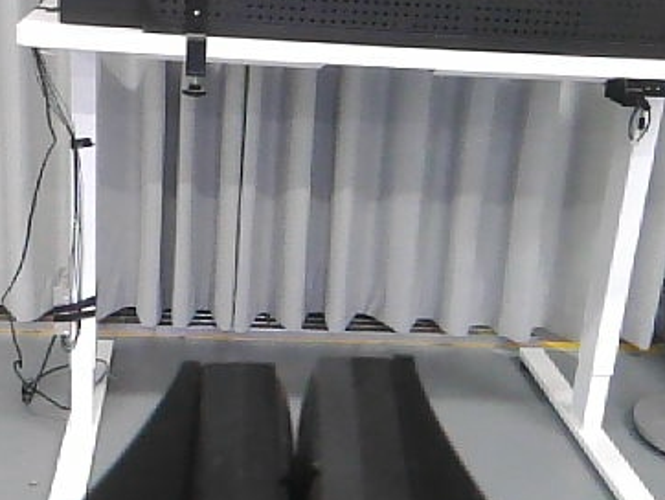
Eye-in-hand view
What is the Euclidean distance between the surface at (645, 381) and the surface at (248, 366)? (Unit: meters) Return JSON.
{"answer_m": 2.3}
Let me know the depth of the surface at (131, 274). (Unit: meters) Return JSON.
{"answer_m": 2.2}
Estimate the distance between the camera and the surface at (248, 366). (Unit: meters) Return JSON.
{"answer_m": 0.1}
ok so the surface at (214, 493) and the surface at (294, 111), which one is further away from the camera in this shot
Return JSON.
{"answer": "surface at (294, 111)"}
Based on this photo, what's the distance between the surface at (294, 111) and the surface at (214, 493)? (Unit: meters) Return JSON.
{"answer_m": 2.0}
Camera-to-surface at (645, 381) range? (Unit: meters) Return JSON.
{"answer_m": 2.2}
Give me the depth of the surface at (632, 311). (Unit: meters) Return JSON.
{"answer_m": 2.3}
